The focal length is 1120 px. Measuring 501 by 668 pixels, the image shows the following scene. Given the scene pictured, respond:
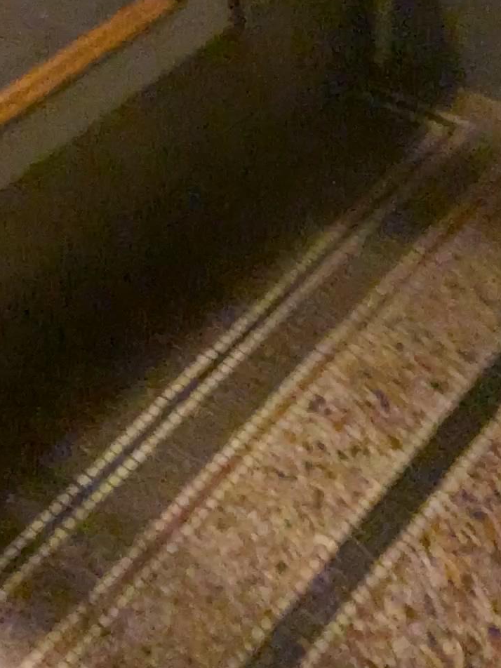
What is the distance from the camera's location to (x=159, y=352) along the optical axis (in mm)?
1719

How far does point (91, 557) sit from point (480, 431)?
1.83 feet

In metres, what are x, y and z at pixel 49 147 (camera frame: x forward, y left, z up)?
(1.58, 0.29, 0.27)

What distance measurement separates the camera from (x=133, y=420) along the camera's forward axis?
164 centimetres

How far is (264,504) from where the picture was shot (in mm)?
1537

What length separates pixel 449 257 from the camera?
1798mm

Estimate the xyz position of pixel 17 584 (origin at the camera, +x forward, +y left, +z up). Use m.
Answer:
(1.49, 0.30, -0.32)

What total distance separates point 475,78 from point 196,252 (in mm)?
622

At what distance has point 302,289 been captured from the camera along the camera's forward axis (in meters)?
1.78

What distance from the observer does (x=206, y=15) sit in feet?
5.65

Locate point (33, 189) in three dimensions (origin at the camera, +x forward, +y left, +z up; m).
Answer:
(1.60, 0.31, 0.21)

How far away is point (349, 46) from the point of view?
2.07 meters

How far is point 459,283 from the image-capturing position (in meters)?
1.76

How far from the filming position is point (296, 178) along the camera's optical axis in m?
1.95
